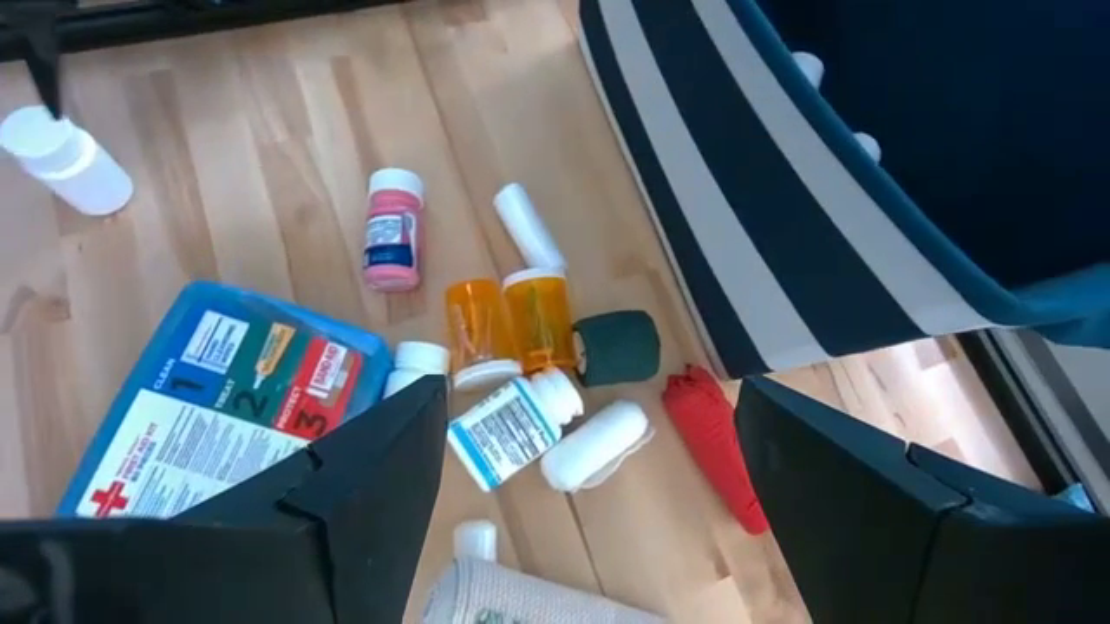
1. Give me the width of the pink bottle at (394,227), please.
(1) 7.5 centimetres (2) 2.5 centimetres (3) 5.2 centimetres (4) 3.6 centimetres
4
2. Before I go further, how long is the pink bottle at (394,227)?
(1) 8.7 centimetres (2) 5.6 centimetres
1
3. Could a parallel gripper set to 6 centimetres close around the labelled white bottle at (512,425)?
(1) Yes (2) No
1
